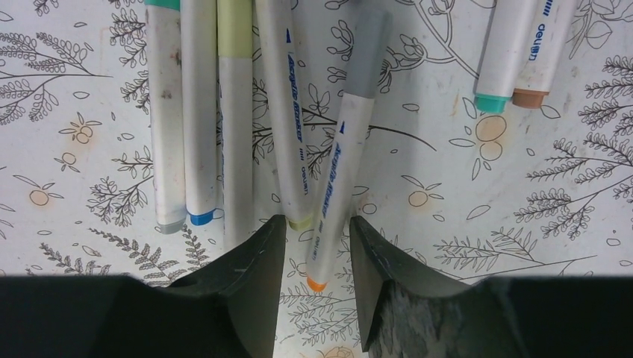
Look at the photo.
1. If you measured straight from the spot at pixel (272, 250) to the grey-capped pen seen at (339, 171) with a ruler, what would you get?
4.6 cm
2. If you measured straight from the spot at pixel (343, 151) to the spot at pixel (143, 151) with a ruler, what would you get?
8.8 cm
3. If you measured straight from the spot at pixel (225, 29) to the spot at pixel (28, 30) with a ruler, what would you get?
8.0 cm
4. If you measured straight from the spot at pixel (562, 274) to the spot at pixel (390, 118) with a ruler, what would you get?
12.1 cm
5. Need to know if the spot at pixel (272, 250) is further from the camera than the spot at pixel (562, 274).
no
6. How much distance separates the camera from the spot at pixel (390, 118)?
13.4 cm
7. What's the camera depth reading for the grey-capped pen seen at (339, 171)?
13.5 cm
